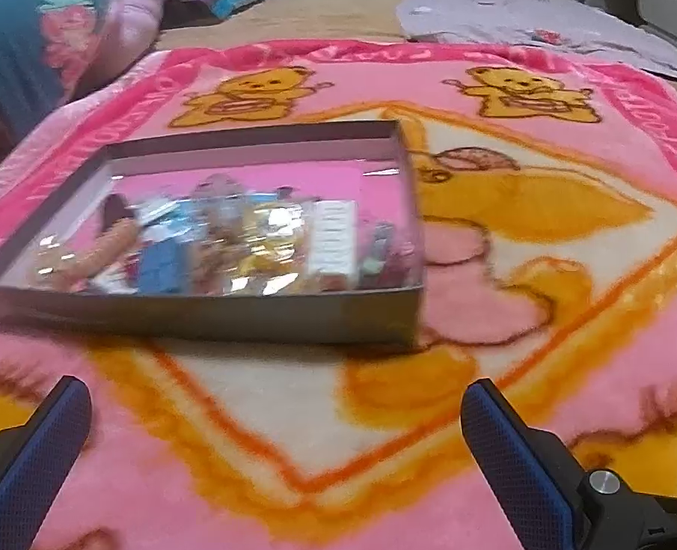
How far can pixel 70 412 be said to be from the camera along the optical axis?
0.300 ft

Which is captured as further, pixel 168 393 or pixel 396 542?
pixel 168 393

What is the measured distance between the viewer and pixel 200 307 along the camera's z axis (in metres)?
0.236

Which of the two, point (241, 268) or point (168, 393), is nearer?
point (168, 393)

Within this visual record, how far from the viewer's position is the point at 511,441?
8.9cm

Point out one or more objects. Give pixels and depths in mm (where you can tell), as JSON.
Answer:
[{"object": "box", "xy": [204, 313], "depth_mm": 239}, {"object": "blanket", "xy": [429, 513], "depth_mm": 172}, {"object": "lilac cloth", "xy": [541, 18]}]

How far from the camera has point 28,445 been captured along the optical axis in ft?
0.236

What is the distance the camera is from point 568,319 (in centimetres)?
25.3

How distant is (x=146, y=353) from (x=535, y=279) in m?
0.247

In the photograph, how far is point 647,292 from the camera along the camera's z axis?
26.3cm

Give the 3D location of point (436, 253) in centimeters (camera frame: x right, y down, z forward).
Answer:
(6.8, -1.5, 31.3)

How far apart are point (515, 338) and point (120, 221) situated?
275 mm

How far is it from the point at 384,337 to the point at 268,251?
8.2cm

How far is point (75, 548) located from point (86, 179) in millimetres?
351

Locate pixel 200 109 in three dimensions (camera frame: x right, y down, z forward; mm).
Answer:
(-180, -220, 562)

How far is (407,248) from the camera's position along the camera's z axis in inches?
10.05

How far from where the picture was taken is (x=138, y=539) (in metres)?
0.160

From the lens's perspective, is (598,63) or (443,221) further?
(598,63)
